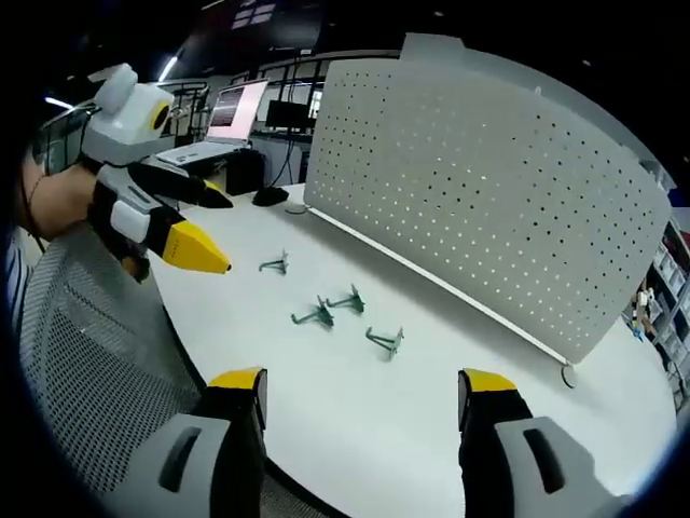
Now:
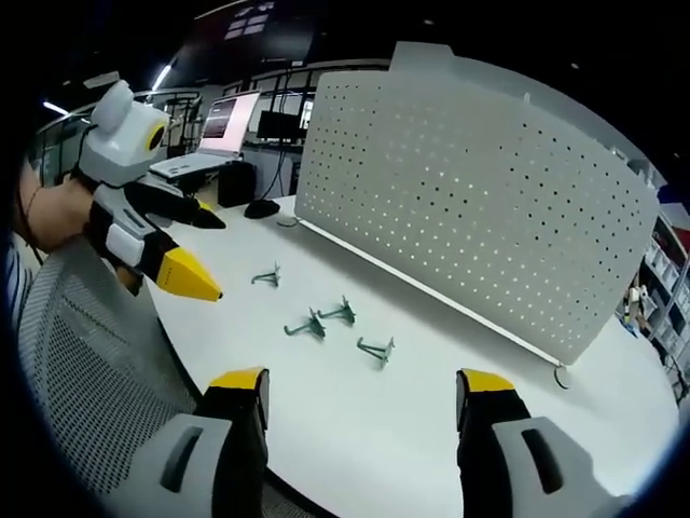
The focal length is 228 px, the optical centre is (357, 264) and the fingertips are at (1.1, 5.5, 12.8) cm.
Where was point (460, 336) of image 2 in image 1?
[470, 329]
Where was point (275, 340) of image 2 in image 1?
[282, 328]
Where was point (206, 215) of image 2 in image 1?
[213, 194]
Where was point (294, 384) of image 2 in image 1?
[301, 374]
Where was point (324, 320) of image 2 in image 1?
[332, 308]
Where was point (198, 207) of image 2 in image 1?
[205, 187]
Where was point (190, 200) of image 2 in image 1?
[196, 179]
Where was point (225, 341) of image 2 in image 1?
[231, 329]
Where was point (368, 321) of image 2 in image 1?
[377, 310]
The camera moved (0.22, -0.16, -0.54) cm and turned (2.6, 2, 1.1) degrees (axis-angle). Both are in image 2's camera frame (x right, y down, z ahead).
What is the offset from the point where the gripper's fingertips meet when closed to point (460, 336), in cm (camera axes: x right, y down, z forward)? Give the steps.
Same point in image 1: (470, 329)
Lens distortion: too large to triangulate
Depth by eye: about 32.0 cm
Right of the camera: about 16.2 cm
Down from the camera: about 11.2 cm
From the fingertips = (right, down, depth) - fingertips = (16.2, 11.2, 32.0) - (1.1, 5.5, 12.8) = (15.1, 5.7, 19.2) cm
Between the fingers? no
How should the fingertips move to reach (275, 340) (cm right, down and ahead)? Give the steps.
Same point in image 1: (282, 328)
Lens distortion: small
Without the rotation = (282, 328) rotated by (-2.6, -2, -1.1) degrees = (273, 342)
Parallax in x = 273 - 275 = -2 px, too small to triangulate
Depth by eye: about 24.7 cm
Right of the camera: about -9.7 cm
Down from the camera: about 9.0 cm
From the fingertips = (right, down, depth) - fingertips = (-9.7, 9.0, 24.7) - (1.1, 5.5, 12.8) = (-10.8, 3.5, 11.9) cm
Between the fingers? no
